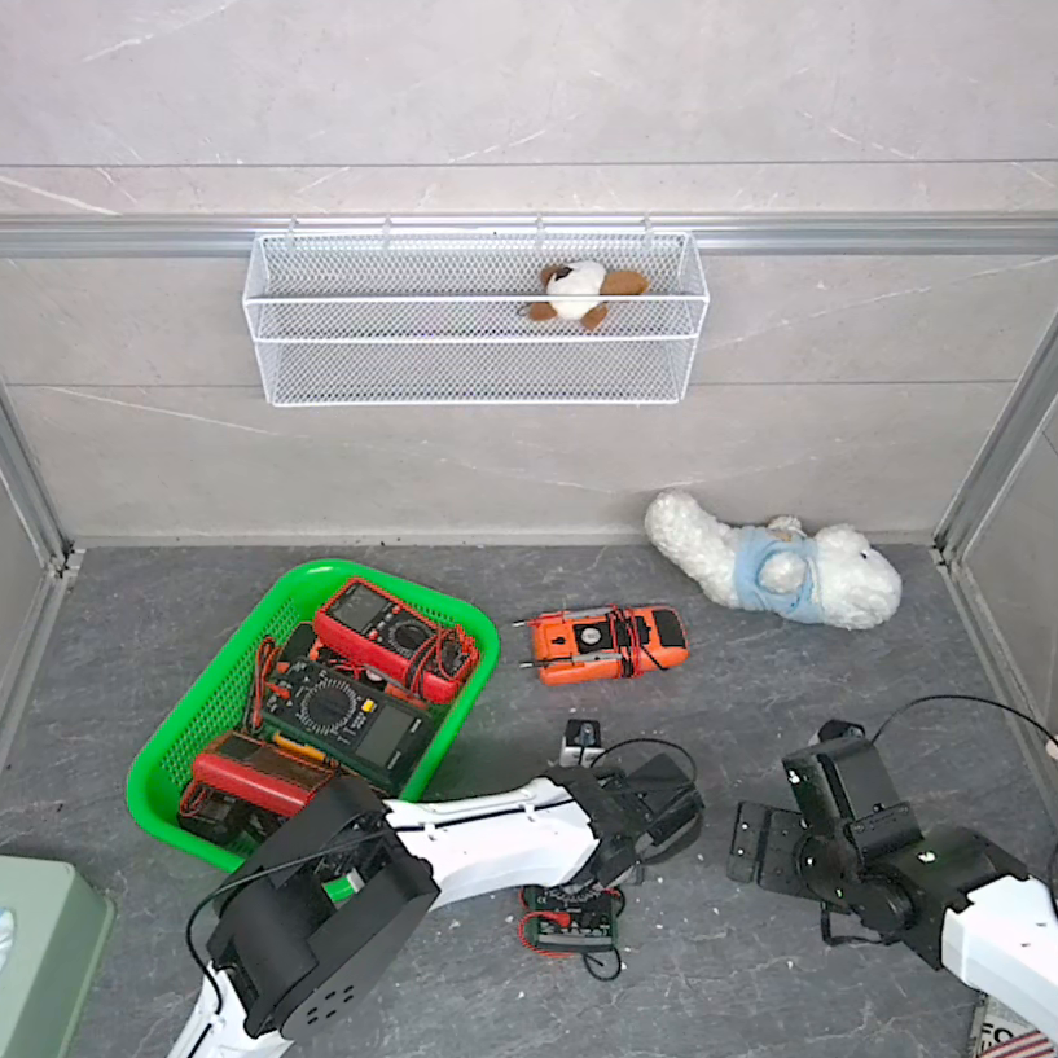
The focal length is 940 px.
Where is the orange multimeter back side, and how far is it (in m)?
(584, 646), 1.076 m
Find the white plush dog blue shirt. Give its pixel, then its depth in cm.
(750, 569), 108.5 cm
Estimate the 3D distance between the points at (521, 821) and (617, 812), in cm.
10.2
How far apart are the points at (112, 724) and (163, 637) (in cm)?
12.9
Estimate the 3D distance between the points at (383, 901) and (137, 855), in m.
0.523
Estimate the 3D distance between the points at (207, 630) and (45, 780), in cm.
25.0
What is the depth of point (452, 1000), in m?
0.863
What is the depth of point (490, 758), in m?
1.045
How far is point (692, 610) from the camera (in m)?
1.160
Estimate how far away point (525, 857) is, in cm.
61.6
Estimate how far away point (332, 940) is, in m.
0.520
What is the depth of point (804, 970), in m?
0.880
